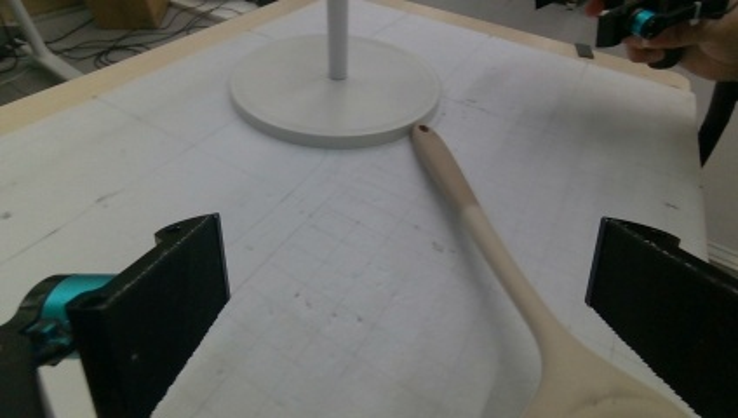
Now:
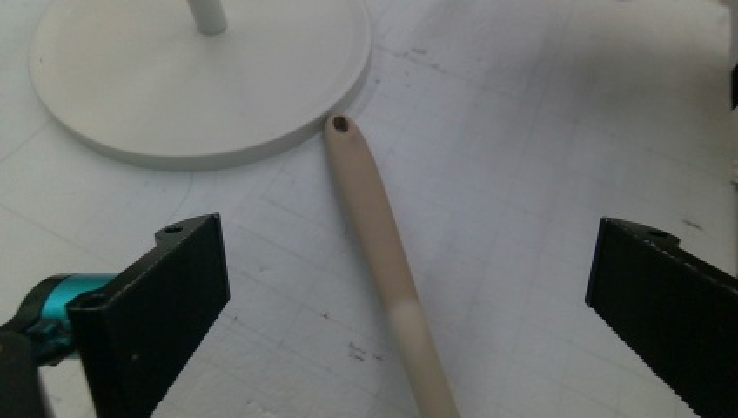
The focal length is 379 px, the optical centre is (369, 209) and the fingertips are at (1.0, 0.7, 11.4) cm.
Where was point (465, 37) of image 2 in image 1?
[502, 96]
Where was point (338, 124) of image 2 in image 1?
[421, 128]
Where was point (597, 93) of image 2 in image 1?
[598, 130]
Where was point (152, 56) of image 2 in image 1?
[300, 89]
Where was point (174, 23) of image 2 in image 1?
[314, 73]
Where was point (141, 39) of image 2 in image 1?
[293, 80]
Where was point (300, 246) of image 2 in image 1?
[398, 191]
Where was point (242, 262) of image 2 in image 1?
[361, 195]
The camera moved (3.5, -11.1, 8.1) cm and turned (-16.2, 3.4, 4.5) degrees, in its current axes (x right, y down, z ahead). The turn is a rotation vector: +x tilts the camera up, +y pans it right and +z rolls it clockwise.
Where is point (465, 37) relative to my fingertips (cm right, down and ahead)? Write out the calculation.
Match in image 1: (502, 96)
Lens distortion: small
Corrected for the turn = (502, 96) rotated by (16.2, -3.4, -4.5) degrees = (479, -43)
Shift in y = -43 - 37 = -80 px
Pixels from centre = -43 - 209 = -252 px
Depth = (focal length * move down - pixels from centre * move ahead) / shift = (379 * (-11.1) - (-252) * 8.1) / (-80) = (-4206.9 - (-2041.2)) / (-80) = -2165.7 / (-80) = 27.1 cm
Right of the camera: about 7.0 cm
Down from the camera: about -12.4 cm
Offset = (right, down, depth) - fingertips = (7.0, -12.4, 27.1) - (1.0, 0.7, 11.4) = (6.0, -13.1, 15.7) cm
Between the fingers? no
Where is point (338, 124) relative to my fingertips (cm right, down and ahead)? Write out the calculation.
Match in image 1: (421, 128)
Lens distortion: small
Corrected for the turn = (421, 128) rotated by (16.2, -3.4, -4.5) degrees = (391, 3)
Shift in y = 3 - 124 = -121 px
Pixels from centre = 3 - 209 = -206 px
Depth = (focal length * move down - pixels from centre * move ahead) / shift = (379 * (-11.1) - (-206) * 8.1) / (-121) = (-4206.9 - (-1668.6)) / (-121) = -2538.3 / (-121) = 21.0 cm
Right of the camera = (x - centre x) * depth / focal length = (338 - 369) * 21.0 / 379 = -1.7 cm
Down from the camera = (y - centre y) * depth / focal length = (124 - 209) * 21.0 / 379 = -4.7 cm
Offset = (right, down, depth) - fingertips = (-1.7, -4.7, 21.0) - (1.0, 0.7, 11.4) = (-2.7, -5.4, 9.6) cm
Between the fingers? no
